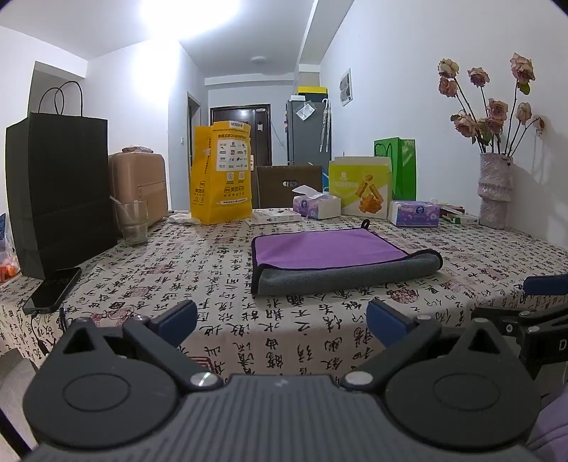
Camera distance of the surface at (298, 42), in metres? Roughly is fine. 3.0
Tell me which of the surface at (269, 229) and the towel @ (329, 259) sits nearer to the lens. towel @ (329, 259)
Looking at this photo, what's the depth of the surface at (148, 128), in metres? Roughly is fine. 2.6
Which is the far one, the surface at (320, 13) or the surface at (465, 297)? surface at (320, 13)
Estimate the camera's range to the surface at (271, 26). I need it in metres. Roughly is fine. 2.5
